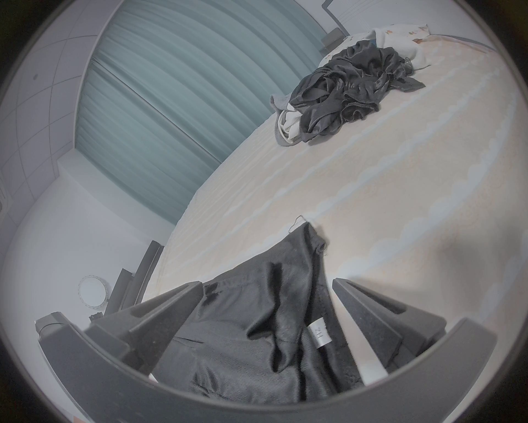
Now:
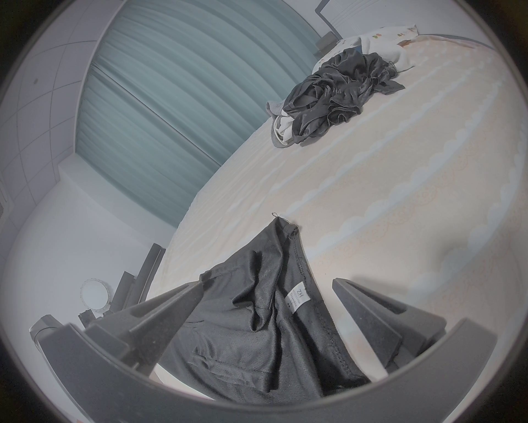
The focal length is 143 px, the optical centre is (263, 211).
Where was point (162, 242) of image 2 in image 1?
[161, 240]
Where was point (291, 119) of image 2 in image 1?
[299, 114]
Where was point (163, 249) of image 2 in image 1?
[162, 247]
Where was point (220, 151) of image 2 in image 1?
[221, 148]
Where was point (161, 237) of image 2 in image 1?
[160, 235]
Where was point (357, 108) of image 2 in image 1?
[375, 104]
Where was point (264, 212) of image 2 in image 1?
[267, 221]
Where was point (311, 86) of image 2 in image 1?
[322, 78]
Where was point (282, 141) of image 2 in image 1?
[287, 139]
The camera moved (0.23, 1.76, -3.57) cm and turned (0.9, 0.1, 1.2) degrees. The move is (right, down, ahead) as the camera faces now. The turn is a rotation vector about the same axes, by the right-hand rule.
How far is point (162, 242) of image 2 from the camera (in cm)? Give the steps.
Match in image 1: (161, 240)
Lens distortion: too large to triangulate
Depth ≈ 212.2 cm
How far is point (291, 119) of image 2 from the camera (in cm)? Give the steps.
Match in image 1: (299, 114)
Lens distortion: too large to triangulate
Depth ≈ 28.8 cm
